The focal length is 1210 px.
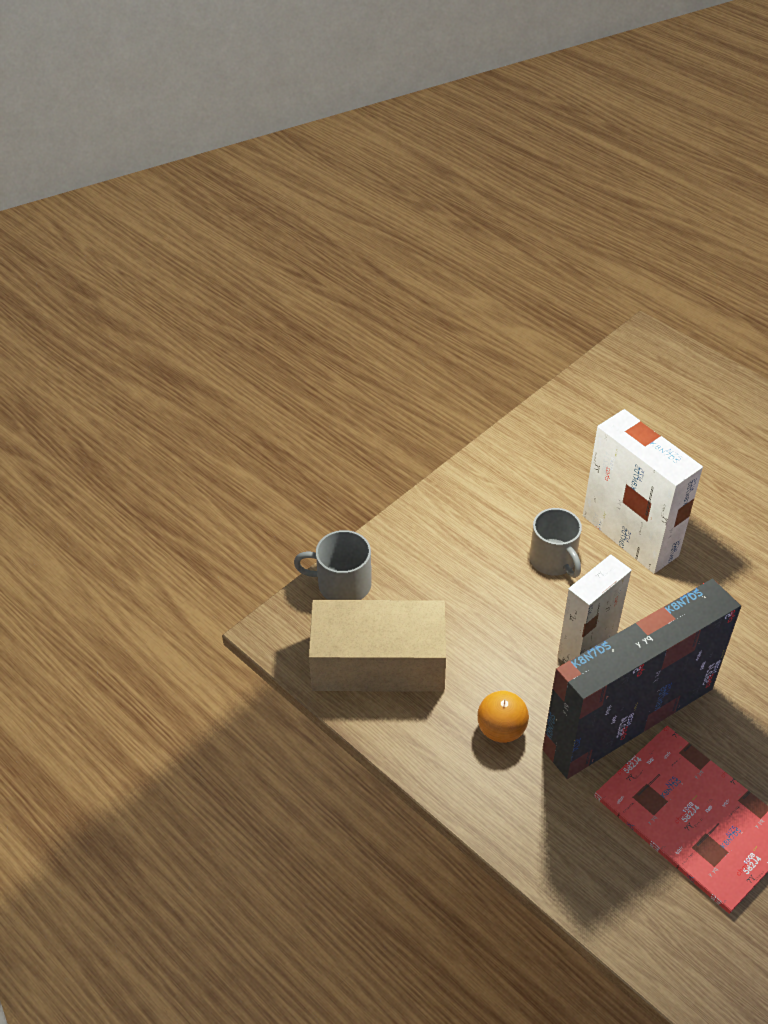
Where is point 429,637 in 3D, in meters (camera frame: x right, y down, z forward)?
(0.066, 0.181, 1.755)

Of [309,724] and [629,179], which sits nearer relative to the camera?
[309,724]

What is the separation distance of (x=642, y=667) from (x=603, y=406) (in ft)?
2.389

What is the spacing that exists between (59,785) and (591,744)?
4.170 feet

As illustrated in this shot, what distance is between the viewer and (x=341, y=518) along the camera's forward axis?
294.7 cm

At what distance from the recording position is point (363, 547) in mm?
1907

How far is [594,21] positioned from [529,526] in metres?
3.064

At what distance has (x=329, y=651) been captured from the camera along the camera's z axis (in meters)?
1.740

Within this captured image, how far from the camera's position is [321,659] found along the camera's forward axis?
1.738 m

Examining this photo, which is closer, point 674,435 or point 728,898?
point 728,898

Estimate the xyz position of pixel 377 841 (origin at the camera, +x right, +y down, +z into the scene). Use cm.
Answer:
(-1.3, 64.8, 238.8)

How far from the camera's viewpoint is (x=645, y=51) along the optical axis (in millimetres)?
4423

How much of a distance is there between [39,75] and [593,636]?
267.2 centimetres

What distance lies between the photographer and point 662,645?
5.243 ft

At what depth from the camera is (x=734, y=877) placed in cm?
159.0

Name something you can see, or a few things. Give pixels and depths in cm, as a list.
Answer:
- book (693,816): 164.8 cm
- box (640,490): 185.7 cm

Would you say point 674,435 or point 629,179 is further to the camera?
point 629,179

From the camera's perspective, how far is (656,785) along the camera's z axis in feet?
5.509
